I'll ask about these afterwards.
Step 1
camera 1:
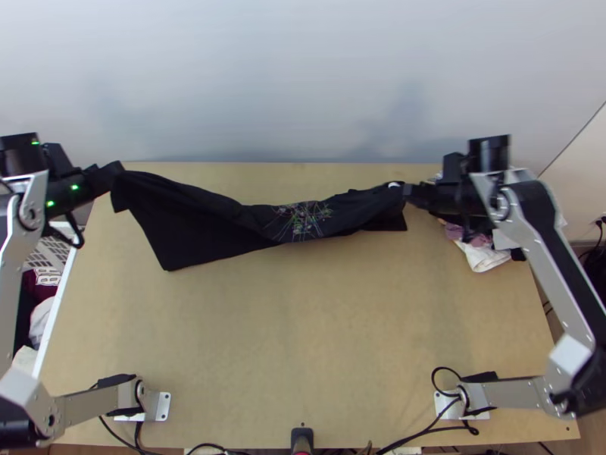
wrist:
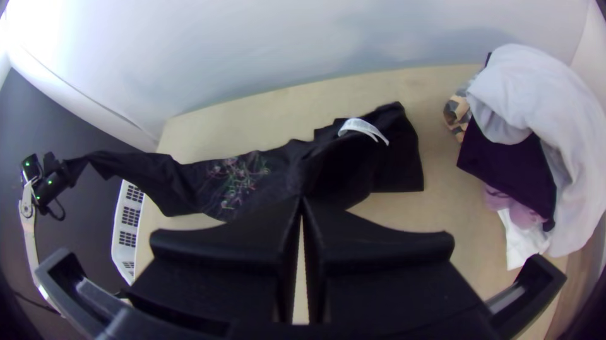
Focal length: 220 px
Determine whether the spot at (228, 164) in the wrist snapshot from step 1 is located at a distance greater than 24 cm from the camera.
yes
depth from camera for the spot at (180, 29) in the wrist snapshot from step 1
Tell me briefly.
Roughly 38.8 cm from the viewpoint.
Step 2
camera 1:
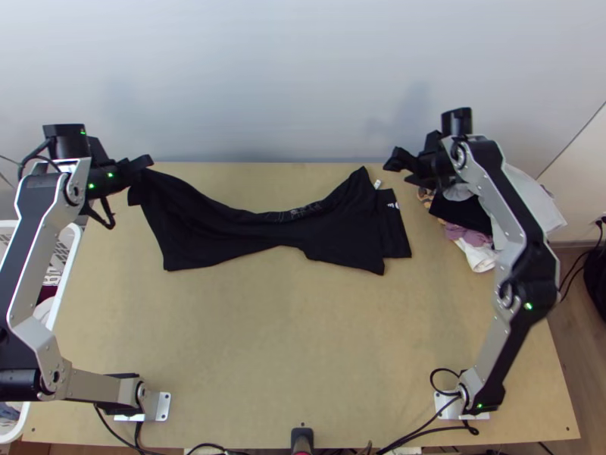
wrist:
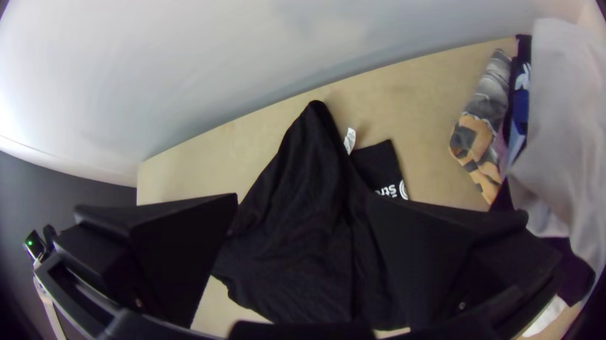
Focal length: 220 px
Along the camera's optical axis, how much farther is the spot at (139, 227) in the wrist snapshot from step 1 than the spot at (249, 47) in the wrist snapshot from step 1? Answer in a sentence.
The spot at (139, 227) in the wrist snapshot from step 1 sits 16.9 cm further back.
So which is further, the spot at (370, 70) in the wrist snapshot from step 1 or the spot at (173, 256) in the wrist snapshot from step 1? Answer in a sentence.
The spot at (370, 70) in the wrist snapshot from step 1 lies farther out.
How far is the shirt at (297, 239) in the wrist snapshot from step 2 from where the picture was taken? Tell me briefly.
Maybe 25.2 cm.
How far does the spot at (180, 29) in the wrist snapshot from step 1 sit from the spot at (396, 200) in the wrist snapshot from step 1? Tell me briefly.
56.0 cm
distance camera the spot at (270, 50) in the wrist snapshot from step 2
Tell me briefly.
Estimated at 29.0 cm.
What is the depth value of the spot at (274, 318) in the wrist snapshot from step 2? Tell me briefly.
The depth is 23.3 cm.
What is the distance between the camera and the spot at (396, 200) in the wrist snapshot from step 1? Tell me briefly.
30.5 cm from the camera.
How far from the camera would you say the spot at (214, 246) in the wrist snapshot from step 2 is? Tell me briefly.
It's 7.9 cm away.
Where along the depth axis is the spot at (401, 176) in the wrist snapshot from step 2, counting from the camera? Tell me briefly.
It's 22.3 cm away.
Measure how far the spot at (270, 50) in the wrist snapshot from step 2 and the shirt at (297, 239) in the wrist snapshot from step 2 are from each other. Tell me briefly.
Around 26.1 cm, point to point.
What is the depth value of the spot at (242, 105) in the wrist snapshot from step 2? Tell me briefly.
Somewhere near 42.3 cm.
